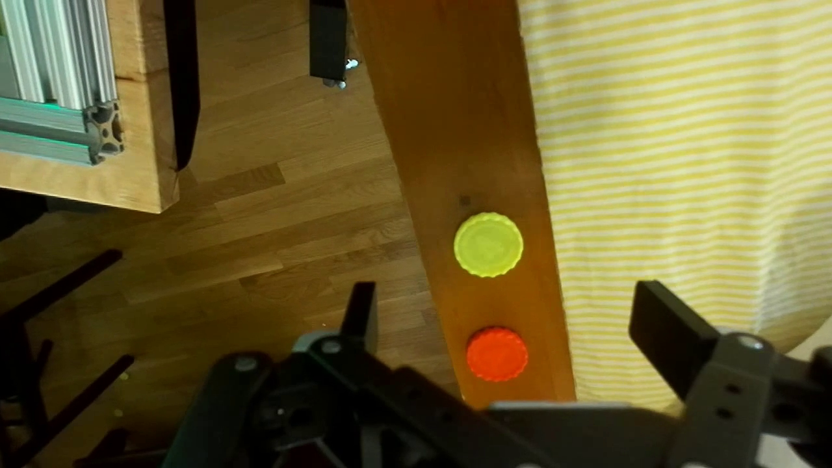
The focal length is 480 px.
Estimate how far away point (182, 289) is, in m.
1.372
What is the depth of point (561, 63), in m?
0.289
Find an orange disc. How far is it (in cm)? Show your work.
Location: (498, 353)
Edge pixels: (467, 354), (528, 354)
Size in pixels = 528 - 467 = 61 px
Physical size ≈ 3.2 cm
Depth = focal length × physical size / size in pixels = 480 × 3.2 / 61 = 25.2 cm
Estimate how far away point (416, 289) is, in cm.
130.5
